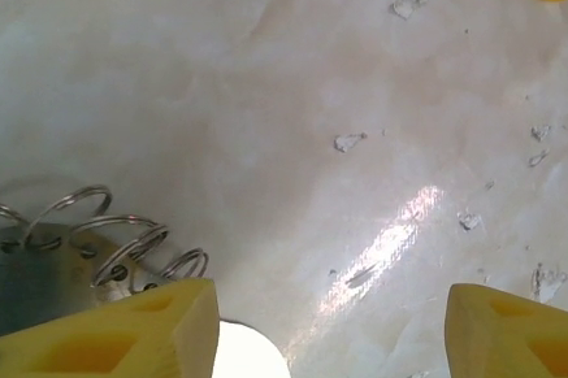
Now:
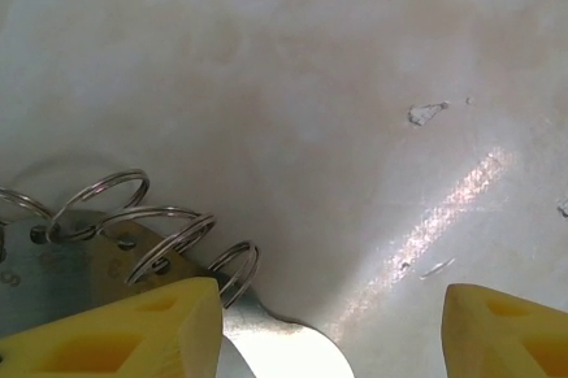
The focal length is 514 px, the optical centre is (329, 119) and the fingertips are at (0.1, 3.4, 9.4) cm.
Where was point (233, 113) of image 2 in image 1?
[185, 139]
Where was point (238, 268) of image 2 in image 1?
[187, 273]
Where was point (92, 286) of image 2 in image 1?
[59, 291]
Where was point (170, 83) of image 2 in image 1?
[131, 113]
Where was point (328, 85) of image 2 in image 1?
[266, 117]
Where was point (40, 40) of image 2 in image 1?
[17, 76]
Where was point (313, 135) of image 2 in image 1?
[254, 159]
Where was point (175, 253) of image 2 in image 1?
[131, 261]
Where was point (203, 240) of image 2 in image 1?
[157, 249]
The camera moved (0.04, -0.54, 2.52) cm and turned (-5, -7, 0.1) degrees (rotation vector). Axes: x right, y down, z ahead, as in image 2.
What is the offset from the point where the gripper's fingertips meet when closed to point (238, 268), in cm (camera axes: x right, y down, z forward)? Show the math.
In image 1: (187, 273)
Lens distortion: small
Corrected for the turn = (187, 273) rotated by (5, 7, -0.1) degrees = (255, 222)
Shift in y = 222 - 268 = -46 px
Pixels from centre = 222 - 119 = 103 px
Depth = (focal length × move down - pixels from centre × move ahead) / shift = (514 × (-0.54) - 103 × 2.52) / (-46) = (-277.56 - 259.56) / (-46) = -537.12 / (-46) = 11.7 cm
Right of the camera = (x - centre x) × depth / focal length = (238 - 329) × 11.7 / 514 = -2.1 cm
Down from the camera = (y - centre y) × depth / focal length = (268 - 119) × 11.7 / 514 = 3.4 cm
From the fingertips = (right, down, depth) - fingertips = (-2.1, 3.4, 11.7) - (0.1, 3.4, 9.4) = (-2.2, 0.0, 2.3) cm
Is that point where the fingertips would close? no
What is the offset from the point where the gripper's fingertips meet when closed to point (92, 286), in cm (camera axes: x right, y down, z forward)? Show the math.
In image 1: (59, 291)
Lens distortion: small
Corrected for the turn = (59, 291) rotated by (5, 7, -0.1) degrees = (140, 235)
Shift in y = 235 - 286 = -51 px
Pixels from centre = 235 - 119 = 116 px
Depth = (focal length × move down - pixels from centre × move ahead) / shift = (514 × (-0.54) - 116 × 2.52) / (-51) = (-277.56 - 292.32) / (-51) = -569.88 / (-51) = 11.2 cm
Right of the camera = (x - centre x) × depth / focal length = (92 - 329) × 11.2 / 514 = -5.2 cm
Down from the camera = (y - centre y) × depth / focal length = (286 - 119) × 11.2 / 514 = 3.6 cm
From the fingertips = (right, down, depth) - fingertips = (-5.2, 3.6, 11.2) - (0.1, 3.4, 9.4) = (-5.3, 0.2, 1.8) cm
Is that point where the fingertips would close? no
